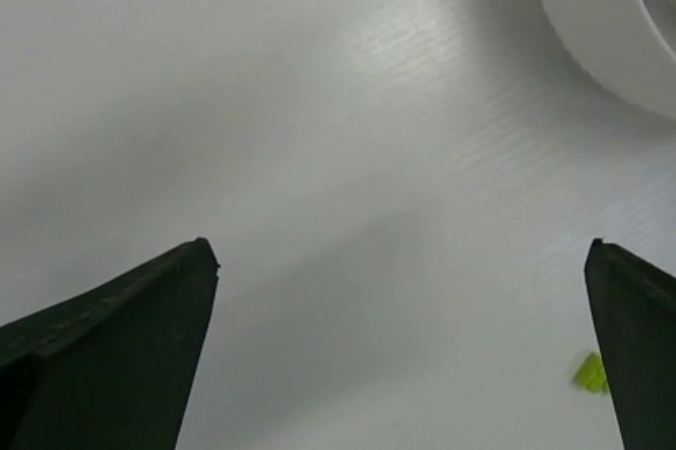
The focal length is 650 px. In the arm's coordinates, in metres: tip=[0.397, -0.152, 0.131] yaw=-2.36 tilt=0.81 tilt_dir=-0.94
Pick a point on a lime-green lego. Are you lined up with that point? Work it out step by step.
Lime-green lego: pixel (592, 379)
Where the gripper would land if lowered straight down: (362, 203)
Error right in the image ≈ 0.102 m
Error up in the image ≈ -0.083 m
Image right, in the arm's axes = (cos(yaw), sin(yaw)) = (cos(-2.36), sin(-2.36)) = (-0.710, -0.704)
Image up, in the arm's axes = (-sin(yaw), cos(yaw)) = (0.704, -0.710)
Move = error right × image right + error up × image up = 0.102 × (-0.710, -0.704) + (-0.083) × (0.704, -0.710) = (-0.131, -0.013) m
Target = tip + move = (0.397, -0.152) + (-0.131, -0.013) = (0.266, -0.165) m
Length of the move = √((-0.131)² + (-0.013)²) = 0.132 m
Lined up (within 0.02 m)? 0.132 ≥ 0.02, so no
